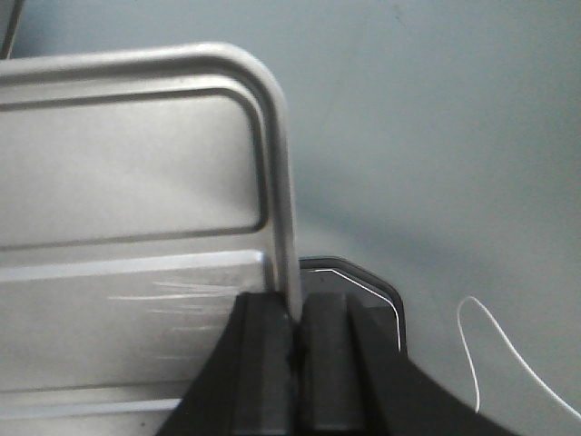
Depth estimate for point 469,419, please. Report lengths in cm. From where the picture was taken, point 469,419 is about 6.6 cm away.
How far back from the lens is point 106,257 in cm? The distance between the lens and point 106,257 is 11.7 cm.
Can you tell if point 196,302 is closer to the camera than point 566,244? True or false? true
what is distance of point 448,262 to the camera
Report lengths in cm. The distance from the camera to point 448,262 comes out to 100.7 cm.
need distance point 448,262 to point 316,104
Report lengths in cm. The real-world distance between point 448,262 and point 316,104 is approximately 45.8 cm.
the depth at point 222,336 in cm? Point 222,336 sits 9.5 cm from the camera.
